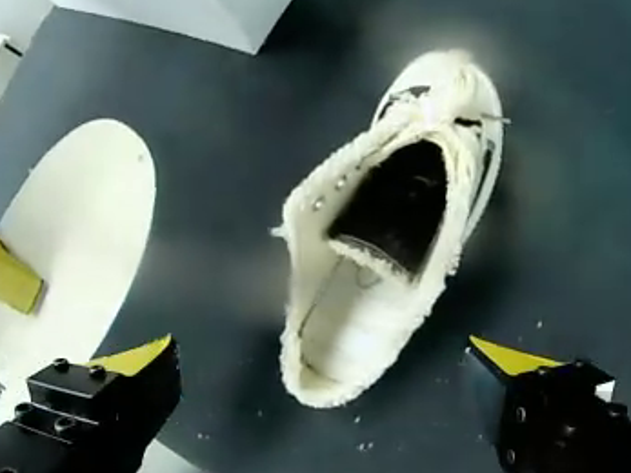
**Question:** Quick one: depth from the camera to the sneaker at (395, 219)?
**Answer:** About 230 millimeters

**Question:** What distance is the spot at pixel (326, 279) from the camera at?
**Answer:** About 260 millimeters

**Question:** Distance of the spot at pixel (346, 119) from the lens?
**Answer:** About 298 millimeters

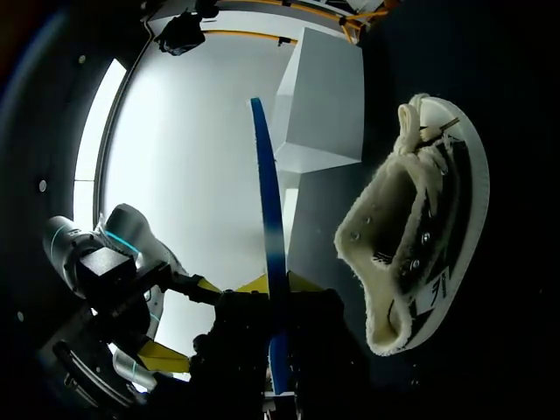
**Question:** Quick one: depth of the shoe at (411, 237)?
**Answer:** About 84 millimeters

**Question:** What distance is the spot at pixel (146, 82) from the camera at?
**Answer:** About 1183 millimeters

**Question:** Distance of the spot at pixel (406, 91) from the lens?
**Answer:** About 179 millimeters

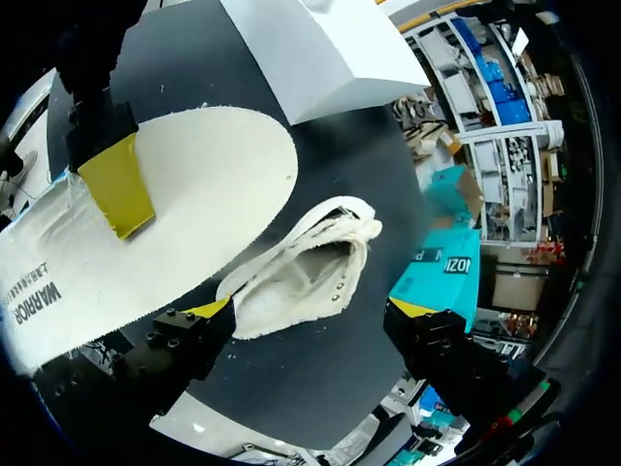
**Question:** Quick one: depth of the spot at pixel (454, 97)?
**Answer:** About 1251 millimeters

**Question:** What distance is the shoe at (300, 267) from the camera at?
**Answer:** About 270 millimeters

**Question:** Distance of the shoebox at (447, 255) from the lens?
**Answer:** About 416 millimeters

